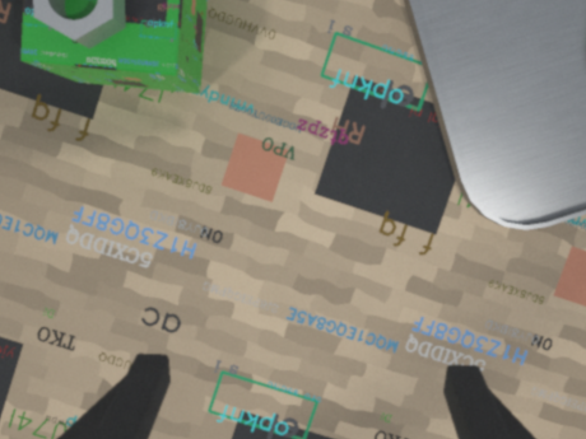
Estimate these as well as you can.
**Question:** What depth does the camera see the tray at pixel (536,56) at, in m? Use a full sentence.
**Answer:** In camera coordinates, the tray at pixel (536,56) has a depth of 0.299 metres.

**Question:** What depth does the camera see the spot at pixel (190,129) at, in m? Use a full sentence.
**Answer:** In camera coordinates, the spot at pixel (190,129) has a depth of 0.306 metres.

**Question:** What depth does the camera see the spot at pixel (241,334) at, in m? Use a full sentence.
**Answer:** In camera coordinates, the spot at pixel (241,334) has a depth of 0.319 metres.

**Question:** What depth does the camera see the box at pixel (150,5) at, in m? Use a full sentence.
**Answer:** In camera coordinates, the box at pixel (150,5) has a depth of 0.235 metres.

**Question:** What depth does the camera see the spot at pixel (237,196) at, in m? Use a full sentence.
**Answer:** In camera coordinates, the spot at pixel (237,196) has a depth of 0.310 metres.

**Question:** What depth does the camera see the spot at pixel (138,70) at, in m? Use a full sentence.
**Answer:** In camera coordinates, the spot at pixel (138,70) has a depth of 0.238 metres.

